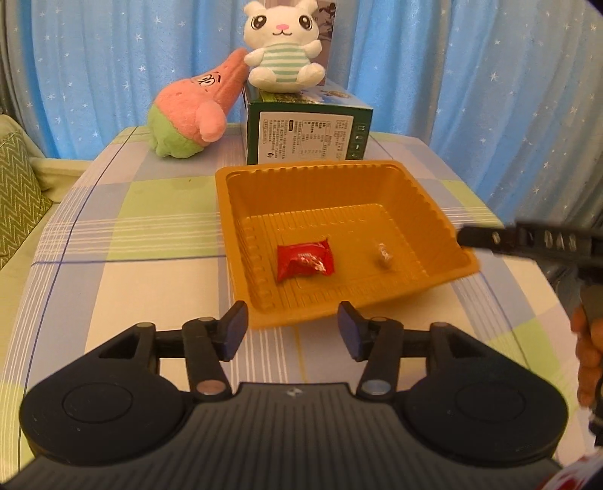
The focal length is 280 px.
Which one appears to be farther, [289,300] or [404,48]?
[404,48]

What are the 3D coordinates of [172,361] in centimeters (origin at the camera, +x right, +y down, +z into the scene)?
(-11.3, 11.4, 22.6)

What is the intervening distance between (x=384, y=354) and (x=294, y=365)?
189mm

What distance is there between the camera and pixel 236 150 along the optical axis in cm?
51.3

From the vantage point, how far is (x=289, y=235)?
0.358 metres

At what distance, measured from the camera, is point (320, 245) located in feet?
1.017

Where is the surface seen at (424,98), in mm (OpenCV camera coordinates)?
(349, -376, 631)

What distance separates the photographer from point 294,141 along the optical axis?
43.0 cm

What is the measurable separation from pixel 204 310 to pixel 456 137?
87.3cm

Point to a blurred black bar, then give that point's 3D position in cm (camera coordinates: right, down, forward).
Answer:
(528, 241), at (14.6, 0.2, 13.1)

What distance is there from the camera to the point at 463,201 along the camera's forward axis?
1.588 feet

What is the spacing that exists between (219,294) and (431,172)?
506 millimetres

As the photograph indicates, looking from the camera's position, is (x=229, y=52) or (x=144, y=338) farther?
(x=229, y=52)

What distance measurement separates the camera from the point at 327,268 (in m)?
0.294

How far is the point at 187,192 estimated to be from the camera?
0.405 meters

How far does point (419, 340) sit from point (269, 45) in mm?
438

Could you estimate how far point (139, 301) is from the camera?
265 mm

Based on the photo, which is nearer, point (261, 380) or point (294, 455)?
point (294, 455)
